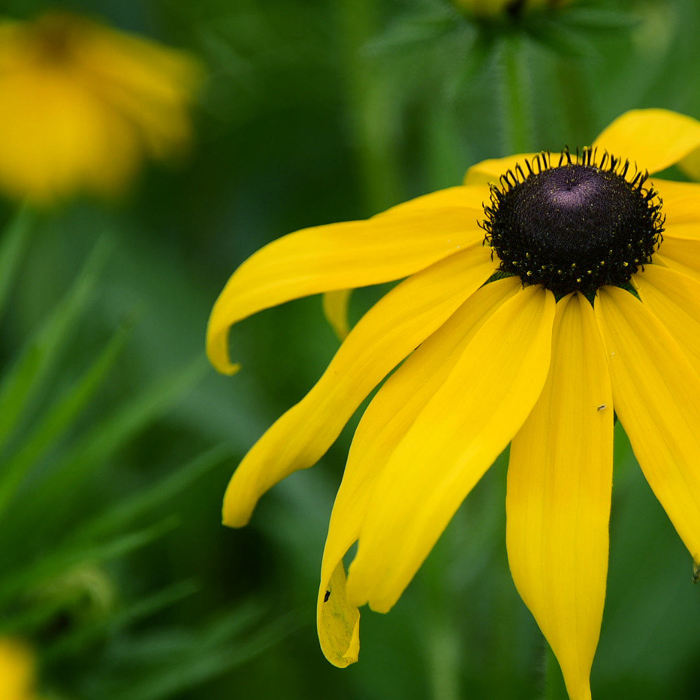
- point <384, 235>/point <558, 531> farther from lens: Point <384, 235>
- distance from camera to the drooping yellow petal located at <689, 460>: 0.139 metres
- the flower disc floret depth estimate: 0.151 metres
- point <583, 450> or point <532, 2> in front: Point <583, 450>
